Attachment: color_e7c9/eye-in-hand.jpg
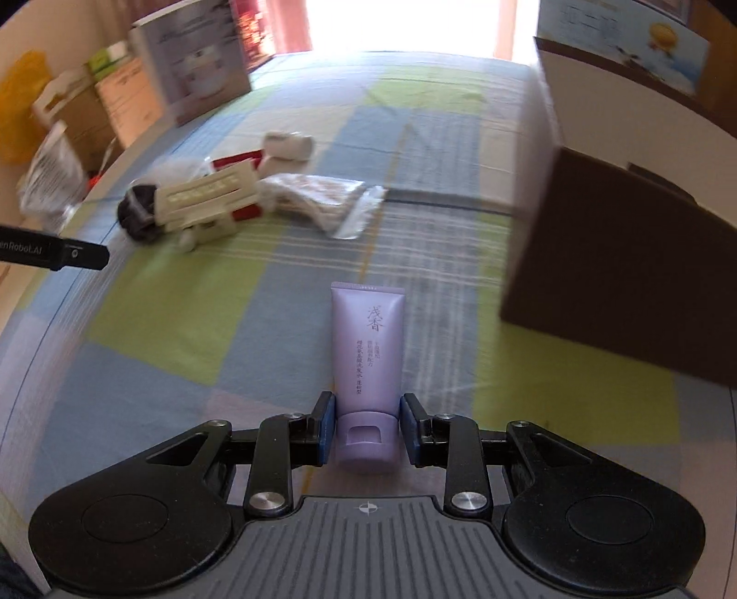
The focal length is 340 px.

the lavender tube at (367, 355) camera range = 133 millimeters
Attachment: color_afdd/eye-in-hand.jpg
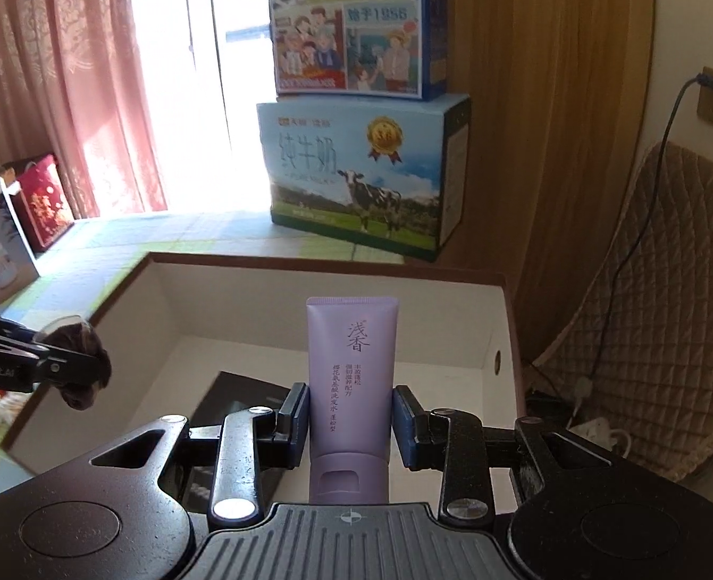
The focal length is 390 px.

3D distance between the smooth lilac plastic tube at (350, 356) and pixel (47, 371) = 151 millimeters
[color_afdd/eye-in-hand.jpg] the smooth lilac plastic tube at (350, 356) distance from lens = 120 millimeters
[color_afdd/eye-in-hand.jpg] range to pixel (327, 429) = 118 millimeters
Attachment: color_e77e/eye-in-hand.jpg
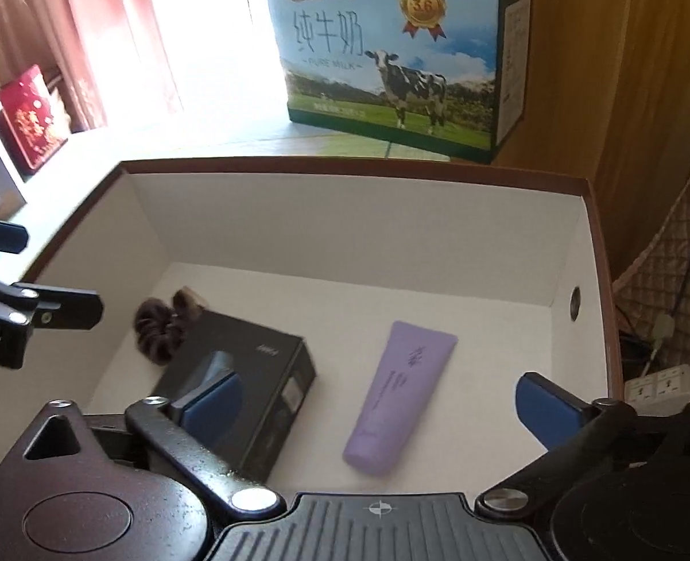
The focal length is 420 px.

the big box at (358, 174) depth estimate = 249 millimeters
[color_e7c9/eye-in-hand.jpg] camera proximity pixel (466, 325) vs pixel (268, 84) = Pixel (466, 325)
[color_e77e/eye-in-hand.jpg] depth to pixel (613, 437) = 68 millimeters
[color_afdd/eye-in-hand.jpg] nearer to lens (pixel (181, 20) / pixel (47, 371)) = Pixel (47, 371)
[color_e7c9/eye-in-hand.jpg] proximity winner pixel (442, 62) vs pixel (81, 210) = Pixel (81, 210)
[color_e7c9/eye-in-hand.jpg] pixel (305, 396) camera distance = 180 millimeters
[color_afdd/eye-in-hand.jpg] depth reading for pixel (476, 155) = 614 millimeters
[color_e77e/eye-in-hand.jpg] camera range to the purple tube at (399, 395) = 245 millimeters
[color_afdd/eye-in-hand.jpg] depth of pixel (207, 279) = 361 millimeters
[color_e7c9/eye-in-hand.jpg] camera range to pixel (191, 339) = 204 millimeters
